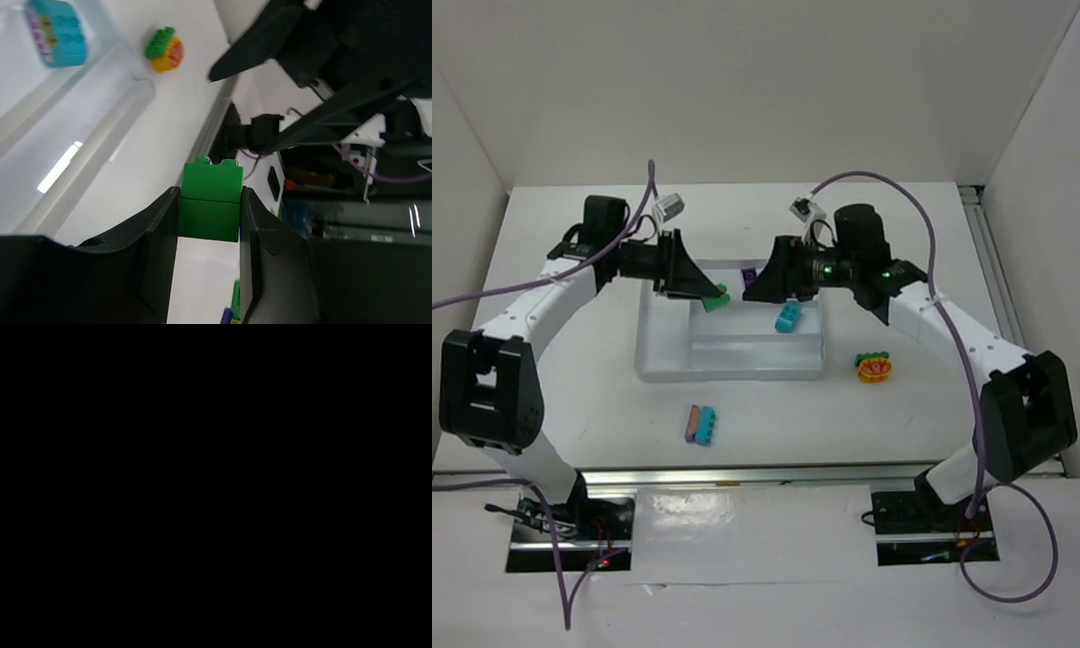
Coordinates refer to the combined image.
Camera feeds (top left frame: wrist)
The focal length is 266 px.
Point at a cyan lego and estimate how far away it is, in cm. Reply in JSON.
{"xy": [57, 32], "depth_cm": 25.3}
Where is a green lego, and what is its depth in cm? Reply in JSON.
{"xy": [210, 200], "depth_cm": 13.7}
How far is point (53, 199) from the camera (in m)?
0.284
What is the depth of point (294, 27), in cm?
20.3
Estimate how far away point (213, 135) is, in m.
0.603
